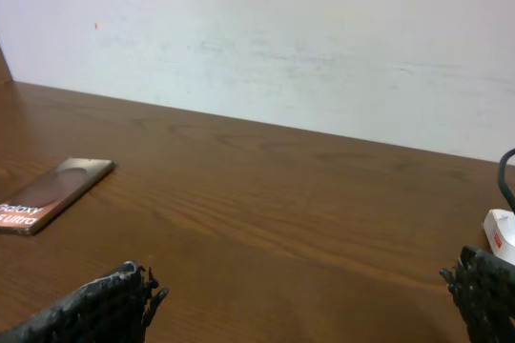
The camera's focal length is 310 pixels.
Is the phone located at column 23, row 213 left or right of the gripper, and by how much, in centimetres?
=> 30.9 cm left
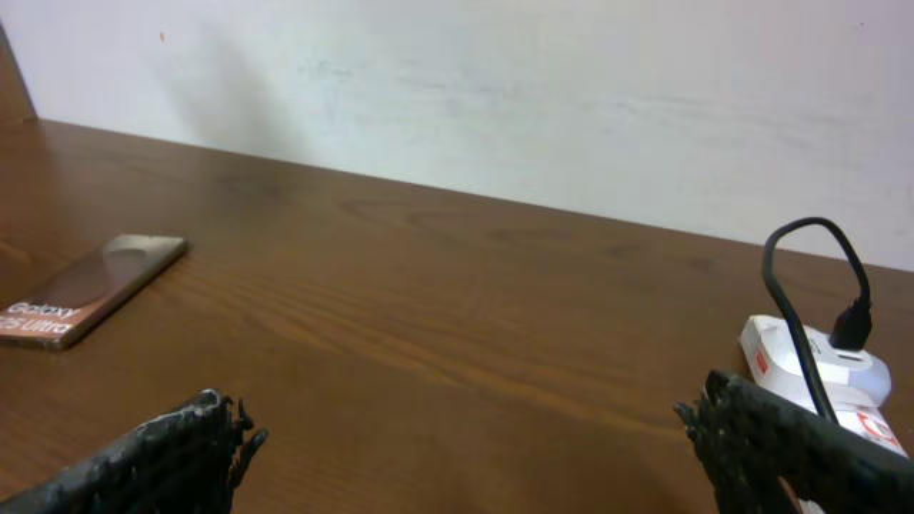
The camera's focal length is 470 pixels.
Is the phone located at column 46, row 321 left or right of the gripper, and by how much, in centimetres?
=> 31.1 cm left
